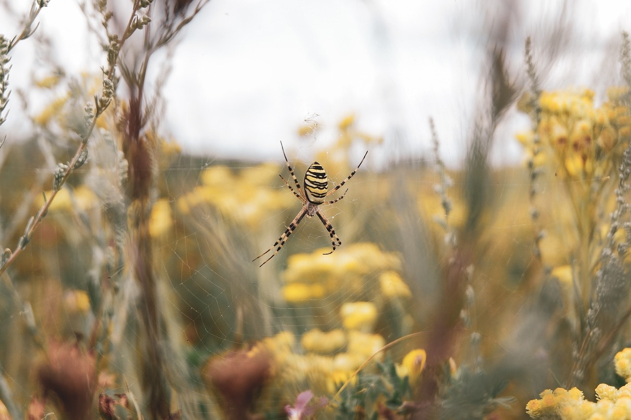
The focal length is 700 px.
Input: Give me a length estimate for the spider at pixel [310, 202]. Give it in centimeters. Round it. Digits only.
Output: 4
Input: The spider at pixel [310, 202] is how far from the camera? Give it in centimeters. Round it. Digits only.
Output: 21
